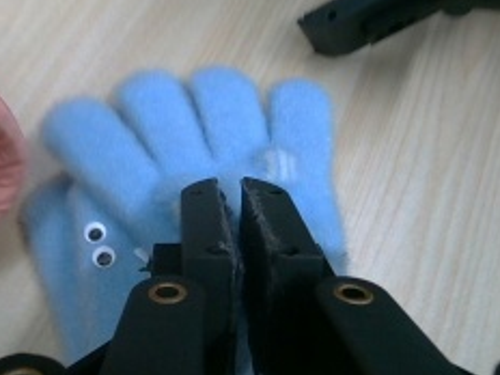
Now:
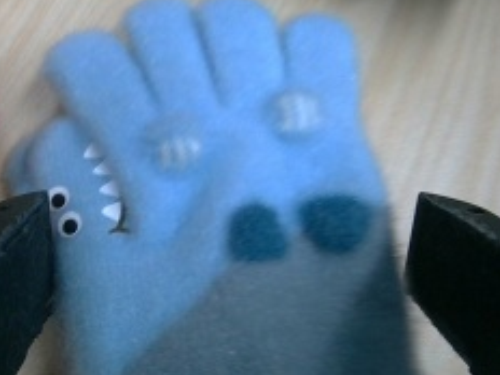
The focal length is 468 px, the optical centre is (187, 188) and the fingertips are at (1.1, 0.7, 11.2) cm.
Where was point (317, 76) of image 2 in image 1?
[296, 137]
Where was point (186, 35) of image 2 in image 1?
[178, 103]
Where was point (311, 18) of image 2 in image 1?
[292, 84]
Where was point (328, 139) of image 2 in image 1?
[303, 193]
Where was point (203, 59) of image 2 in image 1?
[195, 122]
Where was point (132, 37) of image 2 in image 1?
[126, 108]
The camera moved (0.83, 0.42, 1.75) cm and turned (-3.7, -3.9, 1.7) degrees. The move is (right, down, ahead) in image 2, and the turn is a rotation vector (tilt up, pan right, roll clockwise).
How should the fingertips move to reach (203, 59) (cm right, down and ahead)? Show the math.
Match in image 1: (195, 122)
Lens distortion: small
Corrected for the turn = (195, 122) rotated by (3.7, 3.9, -1.7) degrees = (225, 90)
Disparity in y = 90 - 59 = 31 px
Pixels from centre = 90 - 188 = -98 px
Depth = (focal length · move down - pixels from centre · move ahead) / disparity = (468 · 0.42 - (-98) · 1.75) / 31 = (196.56 - (-171.5)) / 31 = 368.06 / 31 = 11.9 cm
Right of the camera = (x - centre x) · depth / focal length = (203 - 187) · 11.9 / 468 = 0.4 cm
Down from the camera = (y - centre y) · depth / focal length = (59 - 188) · 11.9 / 468 = -3.3 cm
Offset = (right, down, depth) - fingertips = (0.4, -3.3, 11.9) - (1.1, 0.7, 11.2) = (-0.7, -4.0, 0.7) cm
Would the fingertips close on that exact spot? no
